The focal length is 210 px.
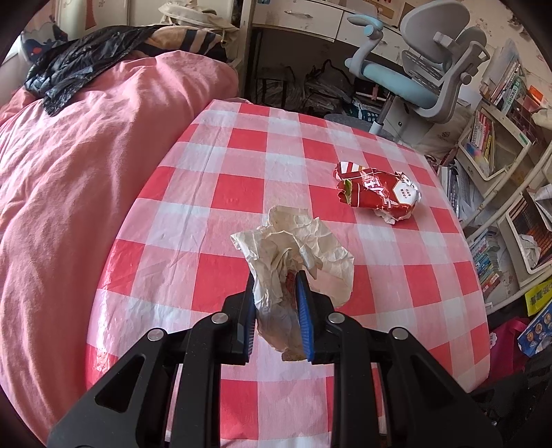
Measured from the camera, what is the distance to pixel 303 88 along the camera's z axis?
1.167m

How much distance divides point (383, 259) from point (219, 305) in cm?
17.9

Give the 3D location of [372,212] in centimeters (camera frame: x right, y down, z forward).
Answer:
(12.7, -1.5, 25.8)

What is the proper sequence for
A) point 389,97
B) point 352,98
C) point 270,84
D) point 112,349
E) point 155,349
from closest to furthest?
point 155,349 → point 112,349 → point 389,97 → point 270,84 → point 352,98

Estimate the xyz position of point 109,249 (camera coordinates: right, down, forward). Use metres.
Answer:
(-0.165, 0.025, 0.165)

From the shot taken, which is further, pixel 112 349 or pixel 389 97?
pixel 389 97

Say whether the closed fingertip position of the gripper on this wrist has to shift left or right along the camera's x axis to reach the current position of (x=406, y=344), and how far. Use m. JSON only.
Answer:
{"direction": "right", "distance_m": 0.048}

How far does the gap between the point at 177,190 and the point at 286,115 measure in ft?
0.834

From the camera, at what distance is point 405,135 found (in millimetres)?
879

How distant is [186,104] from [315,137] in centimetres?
24.3

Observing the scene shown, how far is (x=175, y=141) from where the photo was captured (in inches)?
11.03

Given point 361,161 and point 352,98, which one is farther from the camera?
point 352,98

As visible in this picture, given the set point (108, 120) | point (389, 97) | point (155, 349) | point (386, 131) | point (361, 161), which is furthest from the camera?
point (386, 131)

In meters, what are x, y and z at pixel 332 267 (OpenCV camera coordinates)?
(0.041, 0.031, 0.145)

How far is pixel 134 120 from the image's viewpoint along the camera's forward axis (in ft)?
0.740

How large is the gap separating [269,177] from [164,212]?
5.16 inches

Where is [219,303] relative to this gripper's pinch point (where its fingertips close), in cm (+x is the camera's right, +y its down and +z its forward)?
(-4.5, 3.0, 3.3)

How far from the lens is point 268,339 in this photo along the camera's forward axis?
0.100 metres

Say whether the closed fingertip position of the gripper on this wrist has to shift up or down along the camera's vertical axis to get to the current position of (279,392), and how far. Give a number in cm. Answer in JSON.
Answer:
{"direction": "down", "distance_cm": 9.5}

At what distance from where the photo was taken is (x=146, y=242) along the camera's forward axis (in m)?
0.178

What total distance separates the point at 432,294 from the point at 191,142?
1.251 feet

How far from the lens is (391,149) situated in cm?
37.3

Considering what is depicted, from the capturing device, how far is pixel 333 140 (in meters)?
0.345

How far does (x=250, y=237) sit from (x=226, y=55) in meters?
0.924

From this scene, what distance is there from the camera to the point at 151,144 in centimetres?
24.3

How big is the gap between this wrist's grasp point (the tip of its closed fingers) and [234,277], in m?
0.061

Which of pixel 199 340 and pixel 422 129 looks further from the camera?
pixel 422 129
